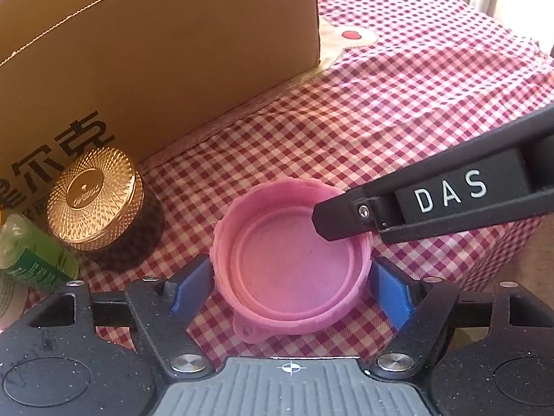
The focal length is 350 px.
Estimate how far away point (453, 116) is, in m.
0.20
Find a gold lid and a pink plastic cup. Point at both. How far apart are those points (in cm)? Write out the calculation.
Gold lid: pixel (93, 198), depth ~ 14.3 cm
Pink plastic cup: pixel (291, 264), depth ~ 13.8 cm
Gap in the image plane ~ 9.5 cm
Depth gap = 14.3 - 13.8 = 0.5 cm
Distance = sqrt(gap in the image plane**2 + depth gap**2) = sqrt(9.5**2 + 0.5**2) = 9.5 cm
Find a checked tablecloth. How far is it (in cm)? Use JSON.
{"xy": [408, 115], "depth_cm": 20.6}
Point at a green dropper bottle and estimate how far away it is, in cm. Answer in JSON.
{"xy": [19, 240], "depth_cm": 12.6}
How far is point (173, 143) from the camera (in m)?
0.21
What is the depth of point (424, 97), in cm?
21.3
